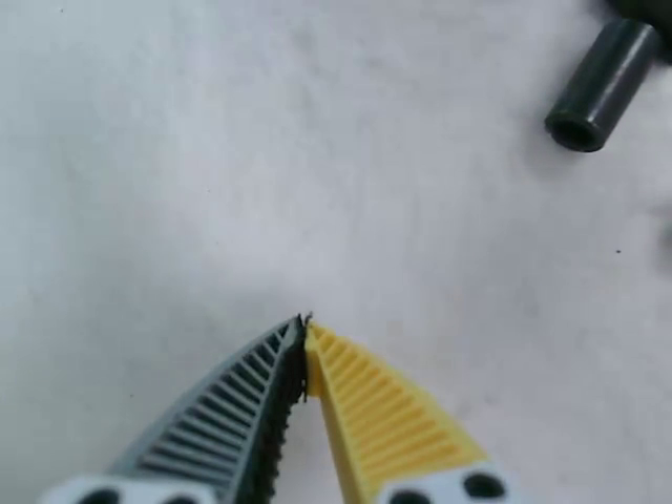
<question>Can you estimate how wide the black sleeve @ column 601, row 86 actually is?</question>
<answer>~1.7 cm</answer>
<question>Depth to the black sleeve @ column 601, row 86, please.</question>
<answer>~13.1 cm</answer>
